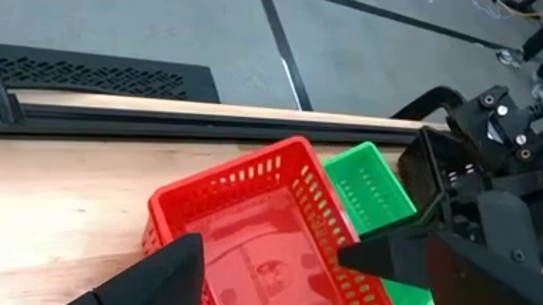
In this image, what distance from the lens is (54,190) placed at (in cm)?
33.3

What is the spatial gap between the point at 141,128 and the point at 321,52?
191.3 centimetres

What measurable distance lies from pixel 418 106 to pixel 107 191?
1.709ft

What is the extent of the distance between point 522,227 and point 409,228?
5.5 centimetres

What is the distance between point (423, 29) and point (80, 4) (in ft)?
7.149

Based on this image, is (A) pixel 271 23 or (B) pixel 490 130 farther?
(A) pixel 271 23

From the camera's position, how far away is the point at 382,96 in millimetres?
2313

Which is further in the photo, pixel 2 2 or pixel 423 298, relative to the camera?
pixel 2 2

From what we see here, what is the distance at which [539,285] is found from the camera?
0.073 m

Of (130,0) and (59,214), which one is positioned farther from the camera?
(130,0)

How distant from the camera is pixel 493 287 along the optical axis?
0.076 metres

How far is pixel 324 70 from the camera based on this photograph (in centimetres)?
215.2

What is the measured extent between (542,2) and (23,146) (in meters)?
5.087

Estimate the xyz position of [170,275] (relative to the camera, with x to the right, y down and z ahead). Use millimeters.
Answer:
(-18, 22, 81)

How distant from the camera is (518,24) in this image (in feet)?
13.649

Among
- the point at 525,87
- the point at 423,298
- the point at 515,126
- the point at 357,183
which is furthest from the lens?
the point at 525,87

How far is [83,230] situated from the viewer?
329 mm

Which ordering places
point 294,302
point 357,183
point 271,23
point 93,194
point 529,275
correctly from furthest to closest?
point 271,23, point 357,183, point 93,194, point 294,302, point 529,275

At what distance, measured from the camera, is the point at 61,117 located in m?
0.351

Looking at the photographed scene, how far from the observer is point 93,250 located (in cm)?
32.6

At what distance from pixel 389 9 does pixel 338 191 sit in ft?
8.575

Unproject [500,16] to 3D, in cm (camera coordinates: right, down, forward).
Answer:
(196.9, -116.5, 398.7)

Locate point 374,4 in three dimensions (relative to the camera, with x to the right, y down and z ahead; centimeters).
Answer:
(60.9, -87.3, 277.4)
